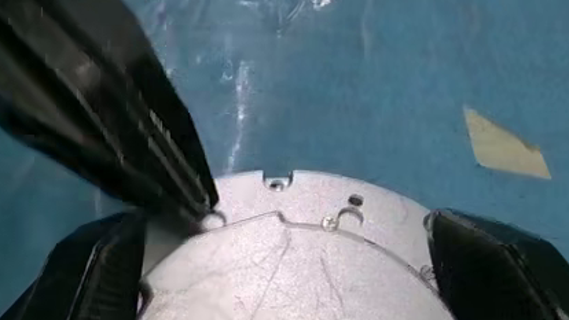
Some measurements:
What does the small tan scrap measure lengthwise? 1.0 inches.
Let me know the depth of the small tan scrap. 6.2 inches.
